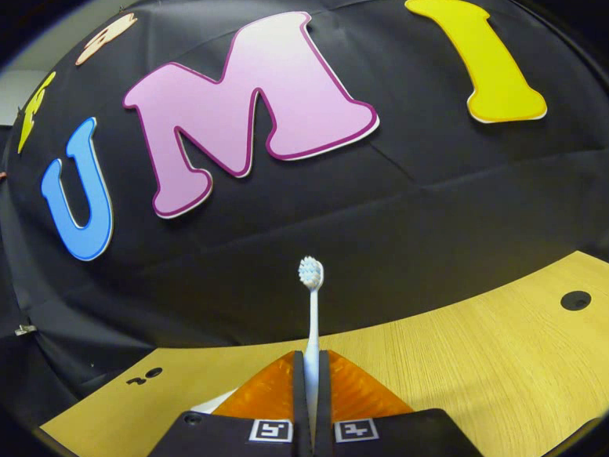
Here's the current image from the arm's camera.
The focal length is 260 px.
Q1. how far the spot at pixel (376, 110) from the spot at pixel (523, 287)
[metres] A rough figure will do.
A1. approximately 0.37 m

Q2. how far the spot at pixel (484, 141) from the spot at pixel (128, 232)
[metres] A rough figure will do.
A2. approximately 0.62 m

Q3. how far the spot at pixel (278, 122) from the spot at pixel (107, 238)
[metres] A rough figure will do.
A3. approximately 0.42 m

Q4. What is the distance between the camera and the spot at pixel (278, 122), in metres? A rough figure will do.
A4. approximately 0.31 m

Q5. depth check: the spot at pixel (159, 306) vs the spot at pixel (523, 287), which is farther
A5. the spot at pixel (159, 306)

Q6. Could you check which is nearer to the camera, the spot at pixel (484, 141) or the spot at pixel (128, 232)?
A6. the spot at pixel (484, 141)

